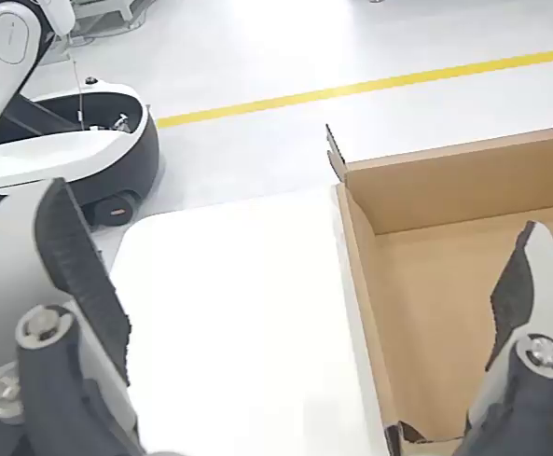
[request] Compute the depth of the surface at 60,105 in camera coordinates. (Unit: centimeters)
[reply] 168.2 centimeters
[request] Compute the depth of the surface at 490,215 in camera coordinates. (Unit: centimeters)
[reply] 40.0 centimeters
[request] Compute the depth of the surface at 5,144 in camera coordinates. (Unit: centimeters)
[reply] 155.6 centimeters
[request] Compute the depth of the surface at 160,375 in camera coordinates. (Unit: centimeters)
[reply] 36.2 centimeters
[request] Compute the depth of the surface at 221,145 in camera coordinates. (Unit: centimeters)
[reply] 189.7 centimeters
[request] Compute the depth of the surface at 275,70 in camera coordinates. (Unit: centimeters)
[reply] 230.3 centimeters
